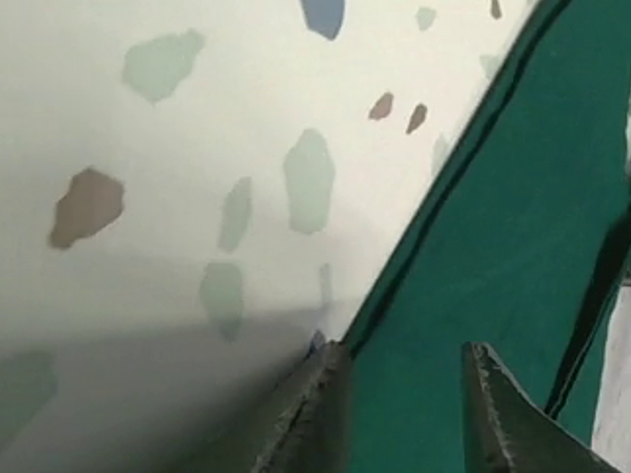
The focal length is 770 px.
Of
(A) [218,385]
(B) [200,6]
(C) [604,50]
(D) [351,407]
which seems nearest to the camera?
(B) [200,6]

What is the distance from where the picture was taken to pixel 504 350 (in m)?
0.250

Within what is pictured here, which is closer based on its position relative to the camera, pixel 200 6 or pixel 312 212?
pixel 200 6

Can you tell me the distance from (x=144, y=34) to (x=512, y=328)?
0.614 feet

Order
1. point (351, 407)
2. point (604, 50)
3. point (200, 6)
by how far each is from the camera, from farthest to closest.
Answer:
point (604, 50) → point (351, 407) → point (200, 6)

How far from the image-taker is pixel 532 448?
88mm

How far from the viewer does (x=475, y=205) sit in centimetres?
19.6

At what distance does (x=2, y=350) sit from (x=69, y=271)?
11 mm

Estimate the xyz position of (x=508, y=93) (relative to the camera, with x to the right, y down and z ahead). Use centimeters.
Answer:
(5.2, -3.8, 19.9)

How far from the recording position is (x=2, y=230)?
0.086m

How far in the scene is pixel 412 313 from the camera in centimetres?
17.8

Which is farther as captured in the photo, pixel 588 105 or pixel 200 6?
pixel 588 105

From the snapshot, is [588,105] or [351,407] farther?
[588,105]

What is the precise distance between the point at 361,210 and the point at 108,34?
7.0cm

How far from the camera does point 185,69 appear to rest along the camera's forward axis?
0.101 meters

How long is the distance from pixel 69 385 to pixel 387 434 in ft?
0.323

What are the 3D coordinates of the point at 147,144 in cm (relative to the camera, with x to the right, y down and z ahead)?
(-2.0, -1.1, 9.9)

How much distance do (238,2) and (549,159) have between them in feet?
0.527

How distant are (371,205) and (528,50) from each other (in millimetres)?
84

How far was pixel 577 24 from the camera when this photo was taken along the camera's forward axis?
227mm

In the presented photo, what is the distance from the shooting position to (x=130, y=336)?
0.105 meters

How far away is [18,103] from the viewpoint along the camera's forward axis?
0.083 m

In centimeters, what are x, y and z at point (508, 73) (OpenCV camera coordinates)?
(5.1, -4.3, 19.7)
